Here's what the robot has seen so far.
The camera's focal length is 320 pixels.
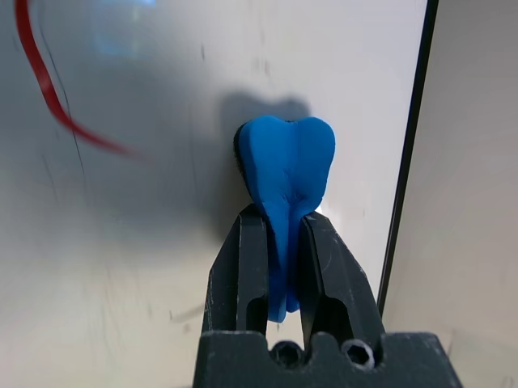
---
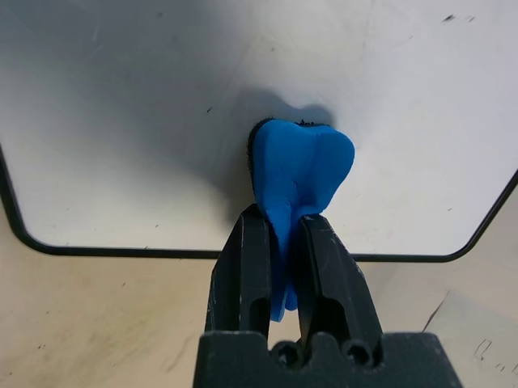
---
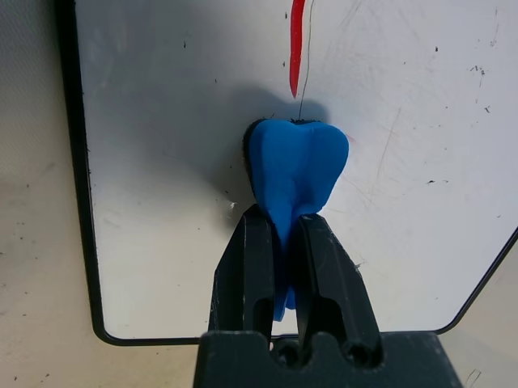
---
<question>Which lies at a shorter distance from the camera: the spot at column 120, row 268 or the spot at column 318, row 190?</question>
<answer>the spot at column 318, row 190</answer>
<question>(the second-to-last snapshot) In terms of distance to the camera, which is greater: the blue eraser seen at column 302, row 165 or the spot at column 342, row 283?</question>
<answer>the blue eraser seen at column 302, row 165</answer>
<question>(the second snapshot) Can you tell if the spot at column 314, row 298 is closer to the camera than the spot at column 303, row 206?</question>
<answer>yes</answer>
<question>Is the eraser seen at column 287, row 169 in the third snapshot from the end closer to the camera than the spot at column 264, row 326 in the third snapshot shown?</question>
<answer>no</answer>
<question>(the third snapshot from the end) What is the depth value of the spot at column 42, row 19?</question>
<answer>approximately 0.093 m</answer>
